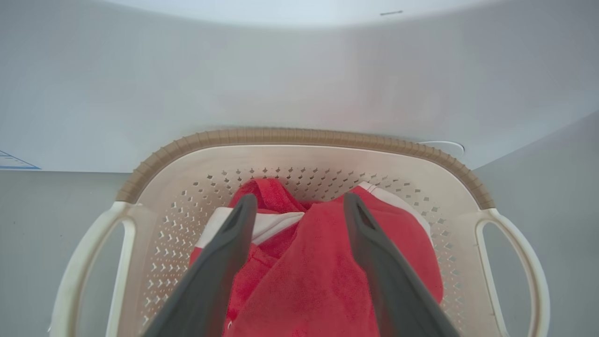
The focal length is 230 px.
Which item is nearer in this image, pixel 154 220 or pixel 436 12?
pixel 436 12

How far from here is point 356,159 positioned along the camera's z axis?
0.668 feet

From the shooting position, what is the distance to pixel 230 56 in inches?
4.46

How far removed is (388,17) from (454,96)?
0.086 metres

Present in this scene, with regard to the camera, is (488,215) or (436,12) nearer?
(436,12)

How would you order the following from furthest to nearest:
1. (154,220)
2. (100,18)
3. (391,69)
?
(154,220)
(391,69)
(100,18)

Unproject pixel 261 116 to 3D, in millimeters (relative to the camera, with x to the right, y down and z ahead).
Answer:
(-27, -32, 163)

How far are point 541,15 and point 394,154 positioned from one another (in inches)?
4.72

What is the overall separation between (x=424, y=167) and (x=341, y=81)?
0.116 metres

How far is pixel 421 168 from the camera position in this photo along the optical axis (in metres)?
0.198

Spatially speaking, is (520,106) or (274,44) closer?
(274,44)

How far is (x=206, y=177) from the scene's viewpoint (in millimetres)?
201

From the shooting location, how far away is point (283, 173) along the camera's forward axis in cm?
21.7

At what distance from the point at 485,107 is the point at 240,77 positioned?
0.576ft

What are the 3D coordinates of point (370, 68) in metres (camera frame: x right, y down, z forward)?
(0.039, -0.052, 0.125)

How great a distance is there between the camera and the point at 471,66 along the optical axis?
126mm

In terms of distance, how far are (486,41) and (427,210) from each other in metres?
0.148

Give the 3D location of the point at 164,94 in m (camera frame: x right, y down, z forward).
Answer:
(-0.082, -0.041, 0.136)

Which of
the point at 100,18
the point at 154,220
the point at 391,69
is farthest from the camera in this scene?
the point at 154,220

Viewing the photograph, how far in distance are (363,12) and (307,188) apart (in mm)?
167

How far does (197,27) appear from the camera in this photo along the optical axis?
0.099 metres

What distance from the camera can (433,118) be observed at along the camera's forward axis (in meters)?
0.176

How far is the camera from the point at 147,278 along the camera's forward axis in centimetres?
17.0
